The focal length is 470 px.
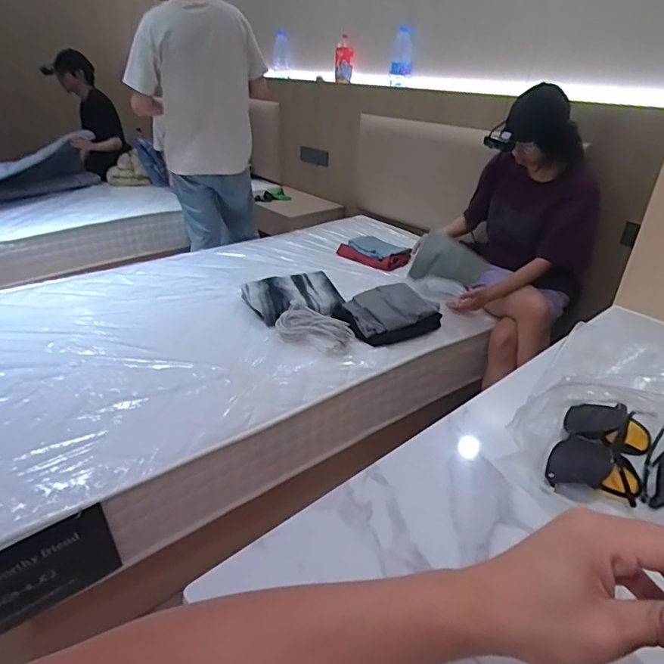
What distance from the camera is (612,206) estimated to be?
189.4 cm

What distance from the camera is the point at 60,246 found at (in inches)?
98.66

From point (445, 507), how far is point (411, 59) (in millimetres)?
2341

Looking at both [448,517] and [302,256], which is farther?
[302,256]

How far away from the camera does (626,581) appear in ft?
0.979

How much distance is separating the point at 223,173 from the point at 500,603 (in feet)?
7.131

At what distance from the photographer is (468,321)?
5.519ft

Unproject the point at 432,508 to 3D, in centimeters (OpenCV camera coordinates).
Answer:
(9.1, 16.1, 43.2)

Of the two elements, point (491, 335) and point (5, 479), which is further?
point (491, 335)

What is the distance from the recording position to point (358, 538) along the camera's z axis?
0.403 metres

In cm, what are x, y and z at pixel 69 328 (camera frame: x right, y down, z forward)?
(-83.7, -1.1, 150.8)

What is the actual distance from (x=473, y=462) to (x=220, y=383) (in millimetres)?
911

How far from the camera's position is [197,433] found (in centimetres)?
110.6

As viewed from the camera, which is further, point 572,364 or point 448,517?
point 572,364

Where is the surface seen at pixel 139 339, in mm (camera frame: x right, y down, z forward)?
(-605, 25, 1488)

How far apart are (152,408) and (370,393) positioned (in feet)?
2.025

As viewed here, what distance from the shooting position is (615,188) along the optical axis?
1.866 meters

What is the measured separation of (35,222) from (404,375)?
6.856 feet

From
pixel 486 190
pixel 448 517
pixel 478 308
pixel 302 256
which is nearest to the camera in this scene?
pixel 448 517

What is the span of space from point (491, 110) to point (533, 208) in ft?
2.613

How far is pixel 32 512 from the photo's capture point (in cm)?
91.1

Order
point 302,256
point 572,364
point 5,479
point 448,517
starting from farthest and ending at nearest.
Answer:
point 302,256, point 5,479, point 572,364, point 448,517

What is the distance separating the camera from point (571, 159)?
1.588 meters
